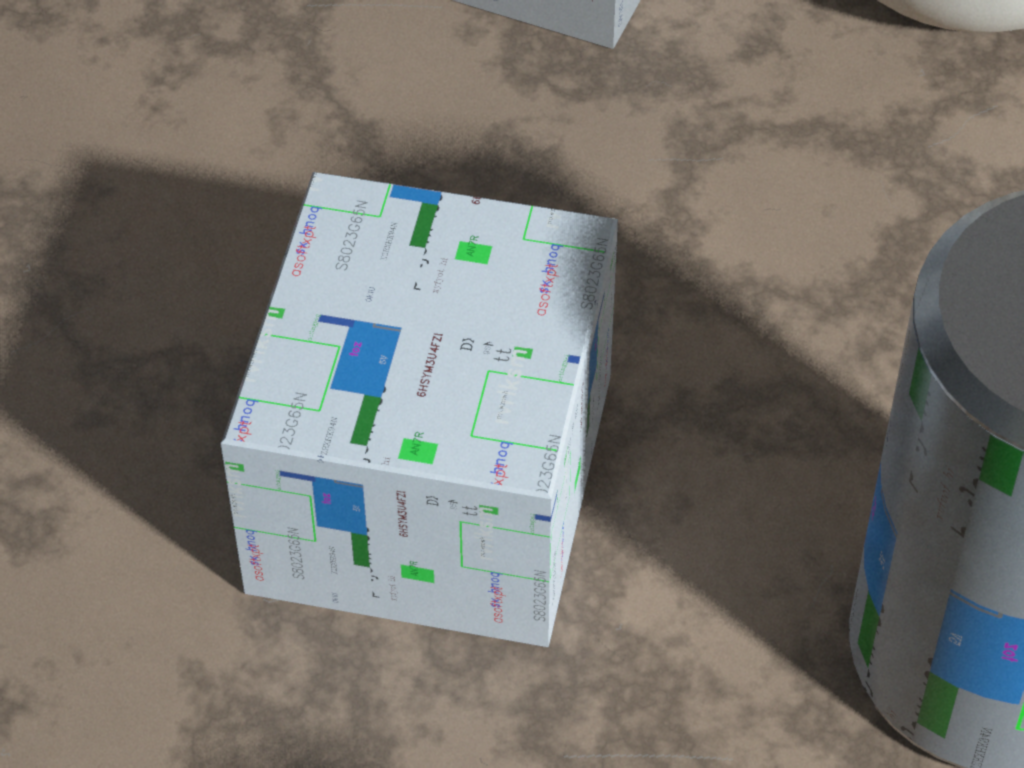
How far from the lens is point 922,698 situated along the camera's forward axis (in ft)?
1.734

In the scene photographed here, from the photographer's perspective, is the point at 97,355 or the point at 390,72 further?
the point at 390,72

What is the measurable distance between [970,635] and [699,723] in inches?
2.92

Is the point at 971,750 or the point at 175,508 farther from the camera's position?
the point at 175,508

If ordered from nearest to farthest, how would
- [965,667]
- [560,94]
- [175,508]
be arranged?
[965,667], [175,508], [560,94]

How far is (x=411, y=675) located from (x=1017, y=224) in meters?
0.171

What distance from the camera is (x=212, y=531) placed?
58.1 cm

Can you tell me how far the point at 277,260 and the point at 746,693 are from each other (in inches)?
6.46

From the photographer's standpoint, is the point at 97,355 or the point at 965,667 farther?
the point at 97,355

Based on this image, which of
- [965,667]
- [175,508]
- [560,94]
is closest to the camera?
[965,667]

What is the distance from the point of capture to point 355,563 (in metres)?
0.550

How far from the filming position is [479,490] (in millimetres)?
518

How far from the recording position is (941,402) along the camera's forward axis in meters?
0.461

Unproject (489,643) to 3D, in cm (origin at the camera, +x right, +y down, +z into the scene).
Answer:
(-0.5, 5.7, 56.3)

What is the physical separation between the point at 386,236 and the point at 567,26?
0.138 meters

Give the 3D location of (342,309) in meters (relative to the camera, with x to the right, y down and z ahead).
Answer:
(-0.036, -0.016, 0.544)

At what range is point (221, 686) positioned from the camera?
0.557 metres

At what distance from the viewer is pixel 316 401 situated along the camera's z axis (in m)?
0.529

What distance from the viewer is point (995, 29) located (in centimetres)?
65.4

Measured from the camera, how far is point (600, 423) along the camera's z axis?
599mm

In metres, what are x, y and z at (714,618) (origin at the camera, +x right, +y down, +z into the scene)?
(0.045, 0.052, 0.567)

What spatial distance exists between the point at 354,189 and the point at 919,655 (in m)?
0.160
